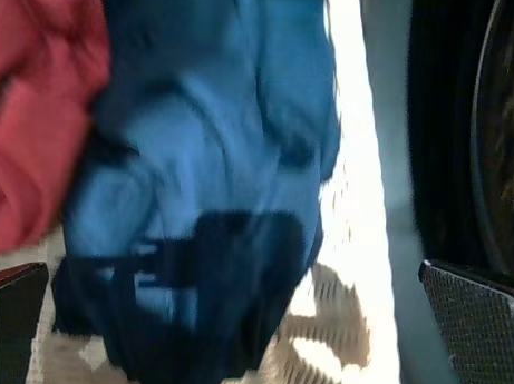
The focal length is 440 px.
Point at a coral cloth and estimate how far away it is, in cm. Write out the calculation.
Location: (192, 216)
Edge pixels: (87, 150), (316, 192)
Size in the image = √((316 − 87)² + (192 − 150)²) = 233 px
Real size ≈ 11.1 cm
Depth = focal length × real size / size in the image = 440 × 11.1 / 233 = 21.0 cm
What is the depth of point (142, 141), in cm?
19.3
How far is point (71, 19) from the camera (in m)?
0.201
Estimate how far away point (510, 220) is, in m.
0.240
